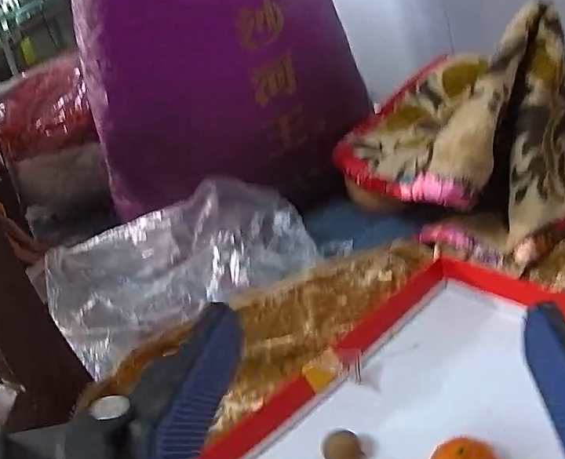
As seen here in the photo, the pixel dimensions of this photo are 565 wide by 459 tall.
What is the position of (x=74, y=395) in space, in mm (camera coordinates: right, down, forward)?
(-157, 122, 319)

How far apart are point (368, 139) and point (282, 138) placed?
0.086 meters

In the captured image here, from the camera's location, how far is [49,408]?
0.298 metres

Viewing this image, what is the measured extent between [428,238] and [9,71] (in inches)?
44.31

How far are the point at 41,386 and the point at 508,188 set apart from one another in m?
0.376

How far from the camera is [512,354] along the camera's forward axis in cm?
26.8

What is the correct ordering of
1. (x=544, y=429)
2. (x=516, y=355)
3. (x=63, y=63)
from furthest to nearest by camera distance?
1. (x=63, y=63)
2. (x=516, y=355)
3. (x=544, y=429)

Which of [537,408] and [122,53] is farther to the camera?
[122,53]

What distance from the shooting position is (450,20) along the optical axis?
49.2 cm

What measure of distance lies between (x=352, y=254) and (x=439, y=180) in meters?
0.097

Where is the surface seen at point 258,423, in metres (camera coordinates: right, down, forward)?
(-0.018, 0.112, 0.267)

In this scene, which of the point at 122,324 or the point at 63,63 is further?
the point at 63,63

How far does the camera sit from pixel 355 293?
1.148 ft

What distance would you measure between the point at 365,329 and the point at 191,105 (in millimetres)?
225

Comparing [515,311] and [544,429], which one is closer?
[544,429]

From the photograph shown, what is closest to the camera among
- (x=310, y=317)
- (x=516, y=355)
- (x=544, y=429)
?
(x=544, y=429)

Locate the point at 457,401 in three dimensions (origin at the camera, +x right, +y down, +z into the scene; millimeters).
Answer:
(97, 102, 257)

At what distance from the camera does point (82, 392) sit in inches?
12.66

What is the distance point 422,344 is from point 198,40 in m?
0.278

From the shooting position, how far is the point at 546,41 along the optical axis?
1.008 feet

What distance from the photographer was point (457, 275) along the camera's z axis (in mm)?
329

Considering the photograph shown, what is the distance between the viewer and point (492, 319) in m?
0.298

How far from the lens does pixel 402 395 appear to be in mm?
275
